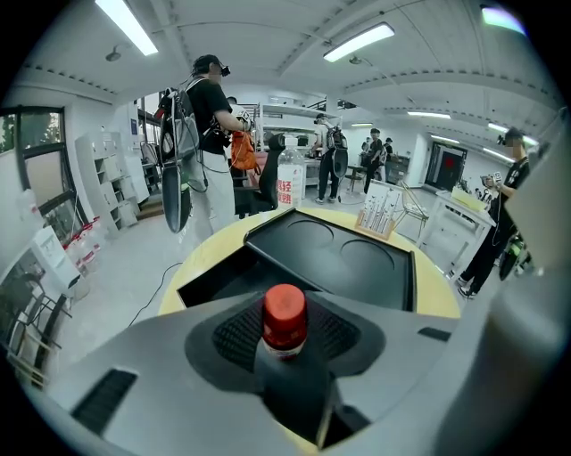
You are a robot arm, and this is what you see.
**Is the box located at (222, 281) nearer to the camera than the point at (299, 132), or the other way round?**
box located at (222, 281)

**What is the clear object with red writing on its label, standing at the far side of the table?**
It is a plastic bottle.

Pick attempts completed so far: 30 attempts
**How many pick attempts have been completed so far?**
So far, 30 attempts have been completed.

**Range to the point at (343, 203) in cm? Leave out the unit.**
250

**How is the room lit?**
Brightly, by ceiling strip lights

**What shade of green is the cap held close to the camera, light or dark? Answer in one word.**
Red

